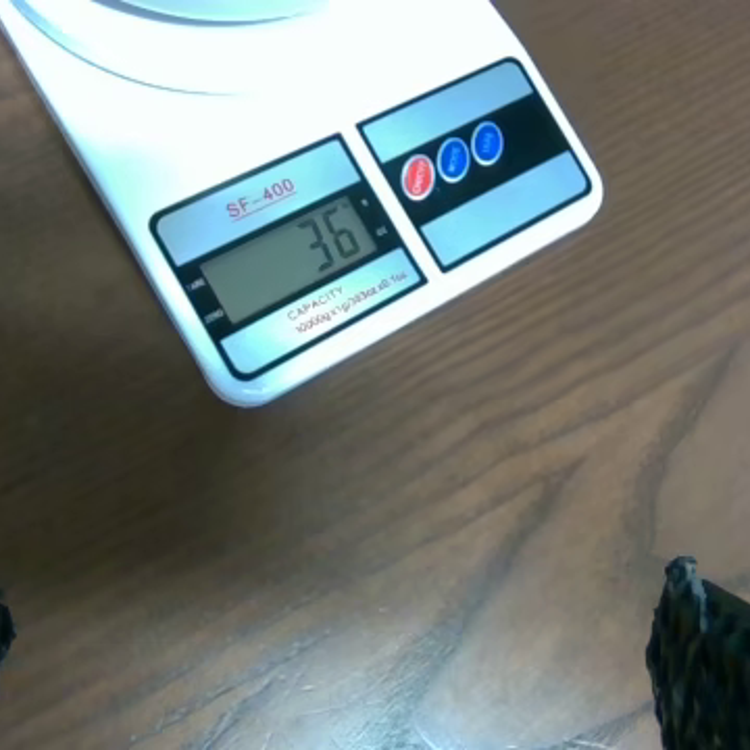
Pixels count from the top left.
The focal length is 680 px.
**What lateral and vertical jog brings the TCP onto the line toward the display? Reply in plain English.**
Go 0.003 m left and 0.019 m up.

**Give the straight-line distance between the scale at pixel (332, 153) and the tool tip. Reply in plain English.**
Close to 0.155 m.

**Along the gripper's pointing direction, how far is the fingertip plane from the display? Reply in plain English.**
0.132 m from the fingertips.

